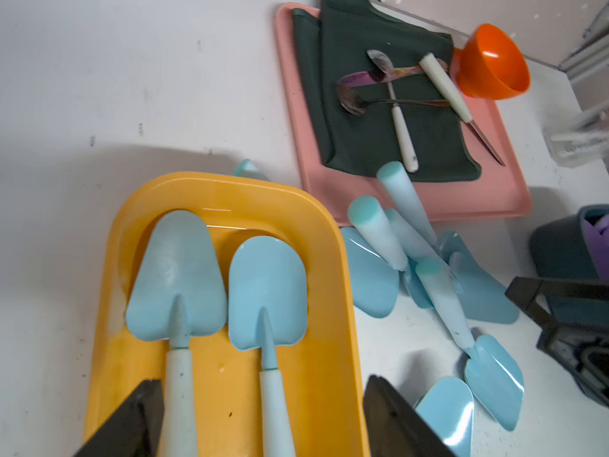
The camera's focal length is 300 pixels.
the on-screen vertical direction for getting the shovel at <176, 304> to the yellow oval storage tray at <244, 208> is up
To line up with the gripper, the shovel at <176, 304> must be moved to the right in this image.
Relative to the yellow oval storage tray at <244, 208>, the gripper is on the right.
